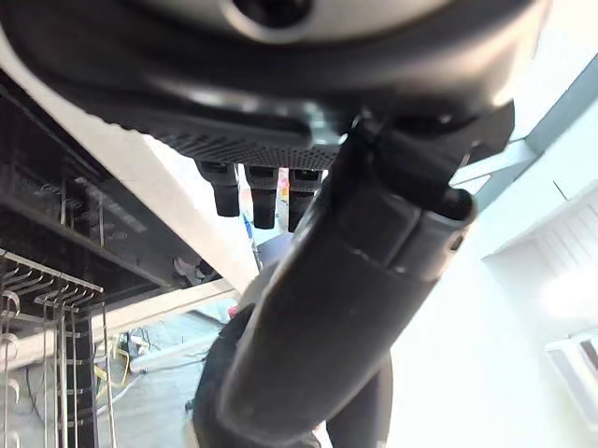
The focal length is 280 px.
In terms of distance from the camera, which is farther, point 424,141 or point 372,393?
point 372,393

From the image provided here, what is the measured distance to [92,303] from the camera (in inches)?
18.96

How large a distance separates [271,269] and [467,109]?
7.4 centimetres

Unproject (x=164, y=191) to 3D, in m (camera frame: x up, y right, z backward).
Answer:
(0.040, -0.137, -0.263)

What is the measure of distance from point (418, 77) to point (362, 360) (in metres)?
0.055

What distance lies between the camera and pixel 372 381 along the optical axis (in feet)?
0.254

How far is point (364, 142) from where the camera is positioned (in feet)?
0.172

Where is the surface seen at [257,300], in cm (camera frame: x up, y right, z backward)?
(-2.1, -1.8, -9.2)

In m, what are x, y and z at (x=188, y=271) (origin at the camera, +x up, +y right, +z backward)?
(-0.066, -0.225, -0.512)

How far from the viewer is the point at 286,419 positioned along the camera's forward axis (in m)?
0.071

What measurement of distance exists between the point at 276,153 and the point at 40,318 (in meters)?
0.564

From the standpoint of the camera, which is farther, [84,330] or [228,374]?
[84,330]

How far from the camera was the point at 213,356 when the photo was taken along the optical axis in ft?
0.294

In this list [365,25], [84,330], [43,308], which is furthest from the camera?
[84,330]

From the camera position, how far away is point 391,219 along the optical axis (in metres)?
0.049

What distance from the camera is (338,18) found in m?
0.039

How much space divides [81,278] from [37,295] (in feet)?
0.190

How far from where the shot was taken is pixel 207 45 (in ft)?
0.139

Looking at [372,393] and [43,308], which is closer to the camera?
[372,393]

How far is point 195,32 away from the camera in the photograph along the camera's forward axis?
41 mm

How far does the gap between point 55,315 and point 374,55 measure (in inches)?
23.76

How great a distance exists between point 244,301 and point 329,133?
7.3cm

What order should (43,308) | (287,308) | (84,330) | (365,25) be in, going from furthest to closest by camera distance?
1. (84,330)
2. (43,308)
3. (287,308)
4. (365,25)
